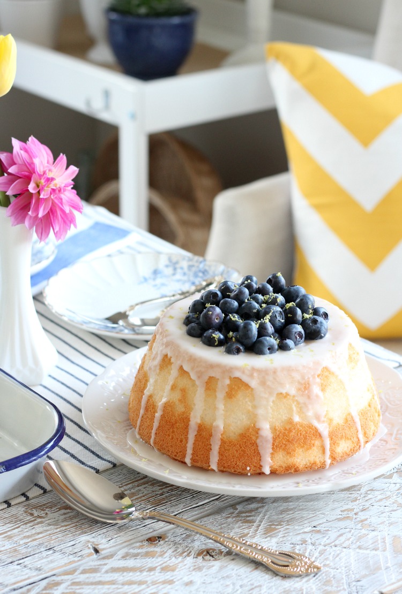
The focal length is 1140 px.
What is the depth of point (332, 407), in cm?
86.8
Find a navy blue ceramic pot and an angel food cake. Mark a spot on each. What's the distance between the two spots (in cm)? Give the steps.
Navy blue ceramic pot: at (151, 43), depth ≈ 196.7 cm
Angel food cake: at (255, 382), depth ≈ 85.0 cm
Difference across the image ≈ 51.8 cm
Depth difference = 196.7 - 85.0 = 111.7 cm
Distance = sqrt(difference across the image^2 + depth difference^2) = sqrt(51.8^2 + 111.7^2) = 123.1 cm
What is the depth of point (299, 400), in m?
0.857
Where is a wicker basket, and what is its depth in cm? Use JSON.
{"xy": [167, 189], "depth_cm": 233.9}
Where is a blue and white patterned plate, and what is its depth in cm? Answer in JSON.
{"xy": [124, 286], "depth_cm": 116.2}
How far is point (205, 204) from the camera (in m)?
2.195
